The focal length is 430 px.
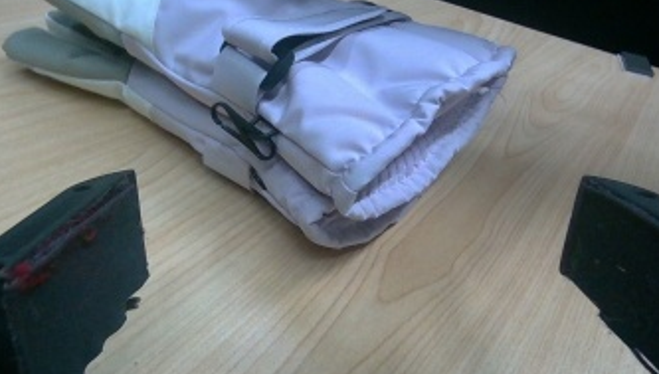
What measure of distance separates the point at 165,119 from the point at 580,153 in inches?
9.21

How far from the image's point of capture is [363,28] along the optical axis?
0.165 meters

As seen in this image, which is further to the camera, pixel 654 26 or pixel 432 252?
pixel 654 26

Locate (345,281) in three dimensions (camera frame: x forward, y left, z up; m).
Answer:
(0.162, -0.006, -0.035)

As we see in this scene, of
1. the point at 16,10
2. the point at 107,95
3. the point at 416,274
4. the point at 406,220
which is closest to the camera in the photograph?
the point at 416,274

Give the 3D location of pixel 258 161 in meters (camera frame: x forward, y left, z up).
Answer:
(0.166, 0.028, 0.010)

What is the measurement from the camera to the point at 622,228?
0.077 meters

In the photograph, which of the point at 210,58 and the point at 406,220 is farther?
the point at 406,220

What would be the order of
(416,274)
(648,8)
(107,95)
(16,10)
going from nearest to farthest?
1. (416,274)
2. (107,95)
3. (16,10)
4. (648,8)

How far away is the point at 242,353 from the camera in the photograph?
0.442 feet

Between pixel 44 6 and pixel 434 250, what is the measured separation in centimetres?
35.6

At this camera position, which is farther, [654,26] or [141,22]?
[654,26]

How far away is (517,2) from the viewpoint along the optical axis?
453 mm

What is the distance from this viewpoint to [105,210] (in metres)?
0.070

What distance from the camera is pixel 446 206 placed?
0.204 meters

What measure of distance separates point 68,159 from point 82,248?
0.154m

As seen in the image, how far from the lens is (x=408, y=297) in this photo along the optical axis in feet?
0.529

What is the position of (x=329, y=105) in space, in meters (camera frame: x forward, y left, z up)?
(0.143, 0.000, 0.027)

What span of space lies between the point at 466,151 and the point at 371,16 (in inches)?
4.21

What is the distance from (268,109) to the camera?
0.150 m

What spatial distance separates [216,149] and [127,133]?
6.1cm

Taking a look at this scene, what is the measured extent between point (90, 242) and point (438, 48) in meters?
0.136

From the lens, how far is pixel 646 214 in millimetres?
73
